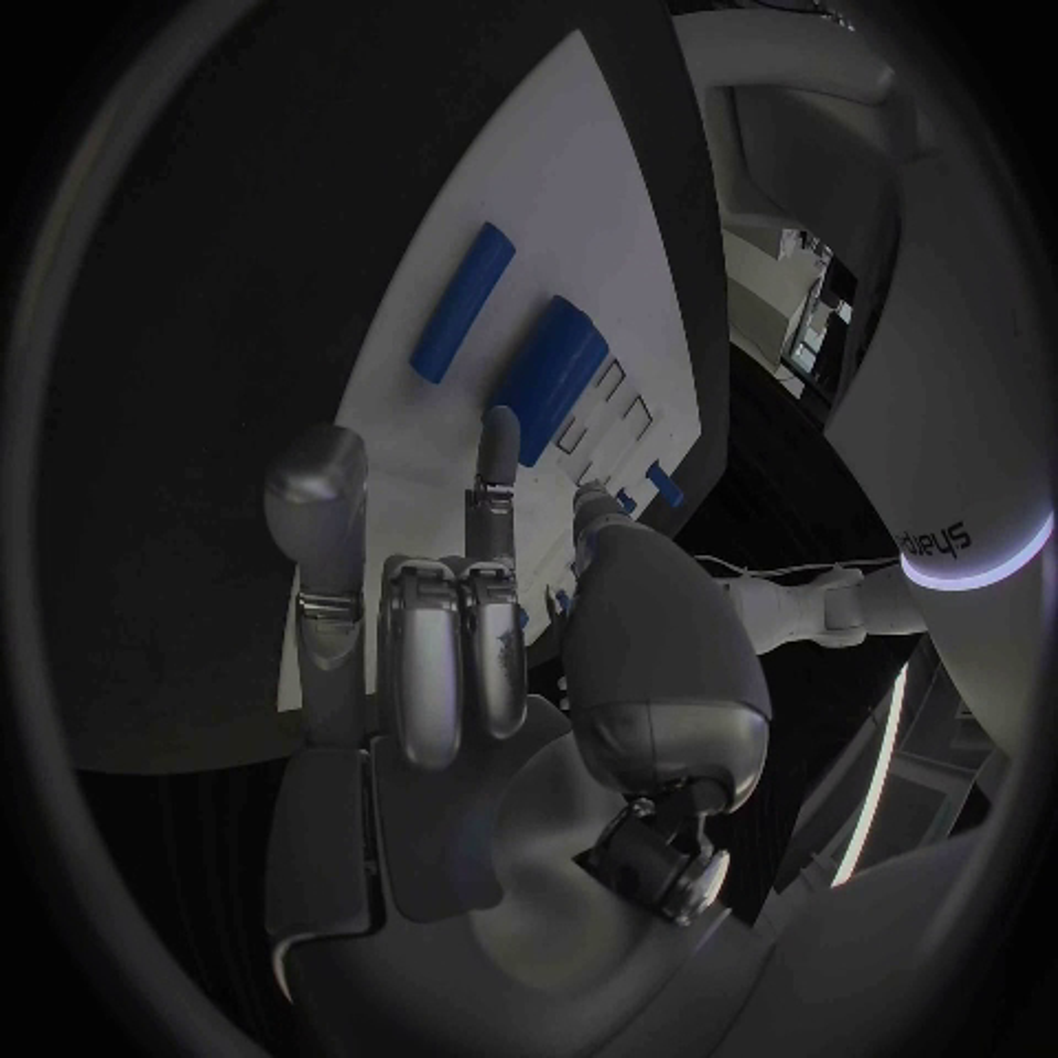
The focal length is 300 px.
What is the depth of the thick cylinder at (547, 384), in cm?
12.4
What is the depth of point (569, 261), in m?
0.115
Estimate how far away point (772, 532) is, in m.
1.038
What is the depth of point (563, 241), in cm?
10.7
